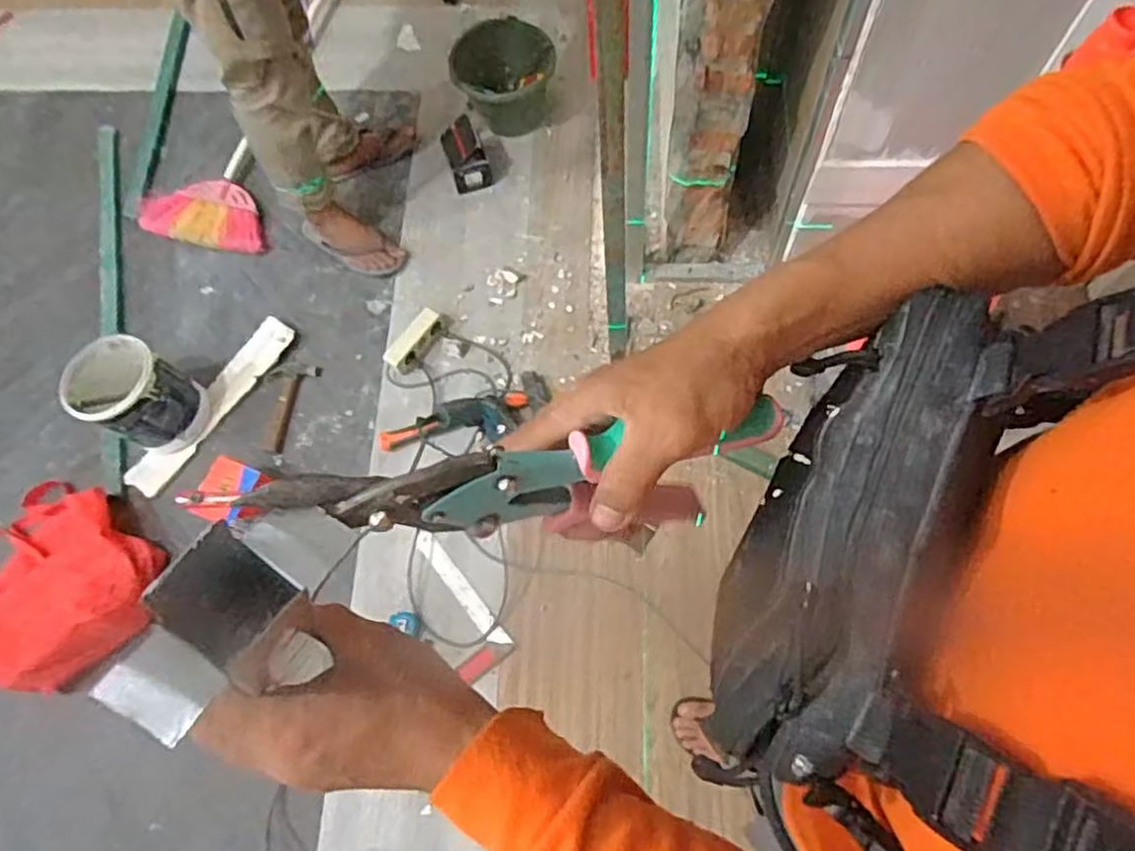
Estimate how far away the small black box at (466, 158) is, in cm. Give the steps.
Opposite edges: (459, 115), (484, 189)
Actual span ≈ 18.9 cm
Span in pixels = √((484 - 459)² + (189 - 115)²) = 78 px
Focal length ≈ 710 px
Depth = focal length × actual span / span in pixels = 710 × 18.9 / 78 = 172.0 cm
